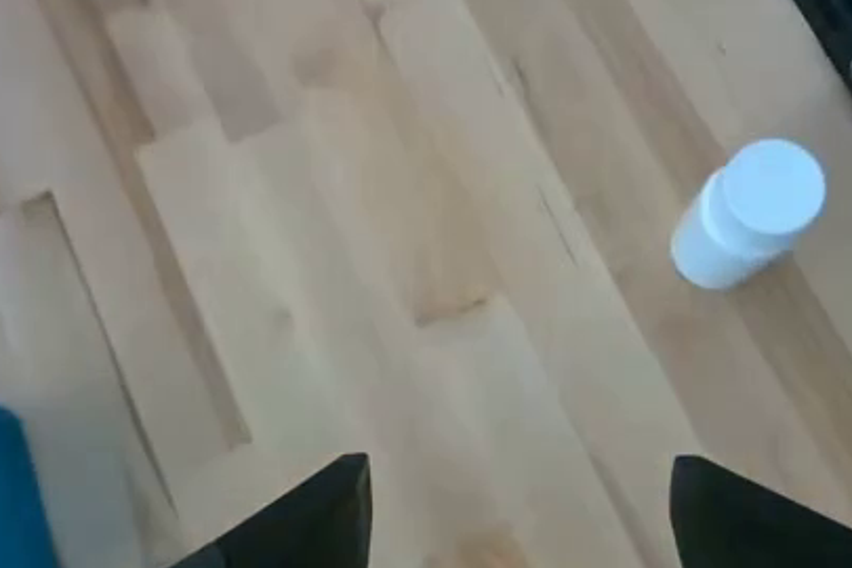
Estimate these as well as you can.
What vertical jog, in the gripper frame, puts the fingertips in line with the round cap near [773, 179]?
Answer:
up: 3.4 centimeters
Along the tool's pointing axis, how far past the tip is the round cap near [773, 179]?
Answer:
16.8 centimeters
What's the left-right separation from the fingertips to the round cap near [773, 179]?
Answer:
right: 10.6 centimeters
